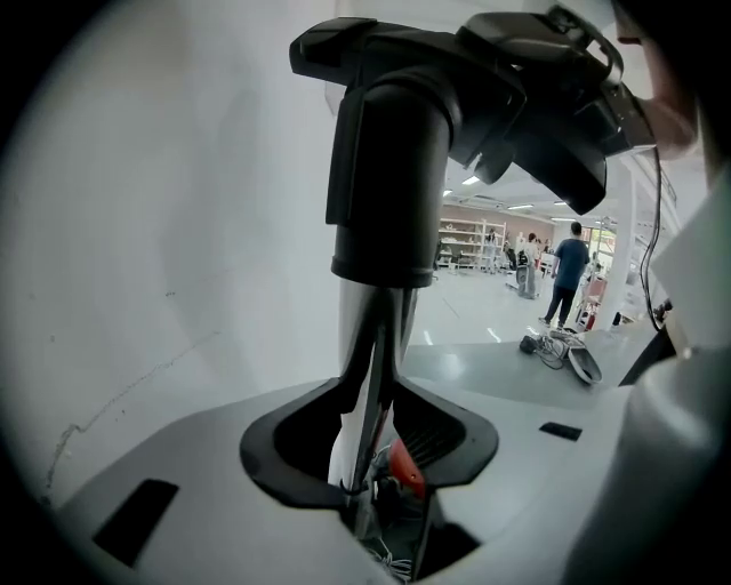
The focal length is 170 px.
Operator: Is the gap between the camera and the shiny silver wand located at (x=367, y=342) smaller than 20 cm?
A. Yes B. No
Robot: A.
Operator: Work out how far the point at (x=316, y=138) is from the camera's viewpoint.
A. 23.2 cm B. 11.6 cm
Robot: A.
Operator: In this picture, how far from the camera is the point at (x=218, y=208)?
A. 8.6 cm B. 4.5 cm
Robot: A.
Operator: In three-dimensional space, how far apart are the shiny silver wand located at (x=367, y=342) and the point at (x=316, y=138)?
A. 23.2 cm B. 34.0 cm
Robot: B.
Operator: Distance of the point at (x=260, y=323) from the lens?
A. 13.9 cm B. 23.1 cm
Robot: A.
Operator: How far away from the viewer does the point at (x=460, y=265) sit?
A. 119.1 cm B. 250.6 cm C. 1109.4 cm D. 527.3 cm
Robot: D.
